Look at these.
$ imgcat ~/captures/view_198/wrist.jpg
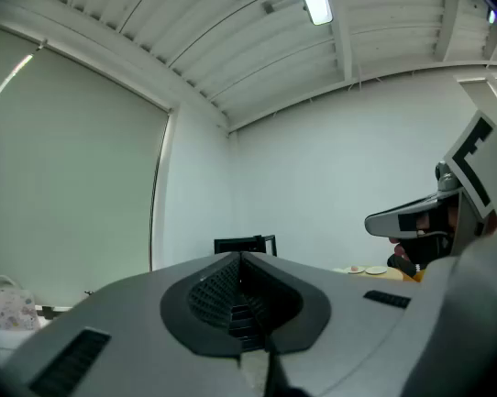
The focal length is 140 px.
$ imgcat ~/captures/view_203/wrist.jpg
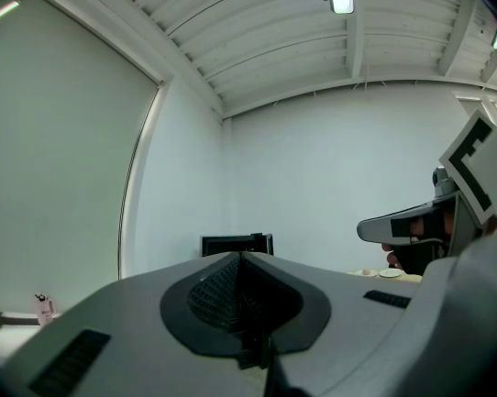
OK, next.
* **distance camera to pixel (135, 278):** 0.06 m
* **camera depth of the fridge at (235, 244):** 0.97 m
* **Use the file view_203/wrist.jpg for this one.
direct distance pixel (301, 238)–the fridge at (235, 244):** 0.82 m
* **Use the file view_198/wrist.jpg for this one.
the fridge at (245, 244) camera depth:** 1.24 m
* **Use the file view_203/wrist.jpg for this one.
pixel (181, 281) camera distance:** 0.06 m
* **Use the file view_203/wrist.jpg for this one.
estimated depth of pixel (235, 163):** 1.90 m
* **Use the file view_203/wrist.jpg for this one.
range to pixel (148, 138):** 0.92 m
